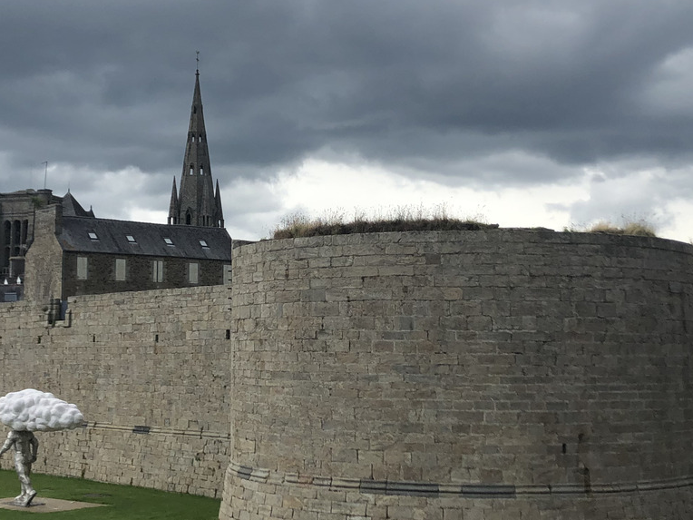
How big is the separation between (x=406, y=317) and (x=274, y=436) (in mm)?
3464

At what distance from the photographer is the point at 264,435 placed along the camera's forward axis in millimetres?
18866

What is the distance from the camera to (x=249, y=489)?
19038mm

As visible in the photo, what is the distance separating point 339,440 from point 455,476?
2.08 metres

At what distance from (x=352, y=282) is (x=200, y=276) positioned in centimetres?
4987

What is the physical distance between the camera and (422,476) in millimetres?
17049

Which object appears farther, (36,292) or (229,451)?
(36,292)

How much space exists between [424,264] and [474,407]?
8.13 feet

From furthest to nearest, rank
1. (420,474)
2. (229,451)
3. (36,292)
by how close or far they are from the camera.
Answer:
(36,292), (229,451), (420,474)

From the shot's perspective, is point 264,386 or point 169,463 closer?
point 264,386

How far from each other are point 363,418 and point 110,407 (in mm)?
14837

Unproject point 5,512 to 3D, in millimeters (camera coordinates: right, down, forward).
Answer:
(-8199, 6068, 24245)

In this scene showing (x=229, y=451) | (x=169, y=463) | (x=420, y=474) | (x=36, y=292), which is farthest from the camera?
(x=36, y=292)

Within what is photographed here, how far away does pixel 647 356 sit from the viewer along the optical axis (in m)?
18.0

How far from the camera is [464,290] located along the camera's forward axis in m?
17.3

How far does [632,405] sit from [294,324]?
5.94 meters

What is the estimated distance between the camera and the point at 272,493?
1847 centimetres

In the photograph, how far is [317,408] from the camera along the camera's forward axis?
17994mm

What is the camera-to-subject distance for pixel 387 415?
17.4 metres

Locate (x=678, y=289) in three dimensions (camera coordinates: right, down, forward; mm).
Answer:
(5991, 523, 19017)

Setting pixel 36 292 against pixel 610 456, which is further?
pixel 36 292

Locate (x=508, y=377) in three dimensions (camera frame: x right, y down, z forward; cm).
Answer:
(264, 193, 1712)

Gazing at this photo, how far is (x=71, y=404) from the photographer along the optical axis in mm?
28837
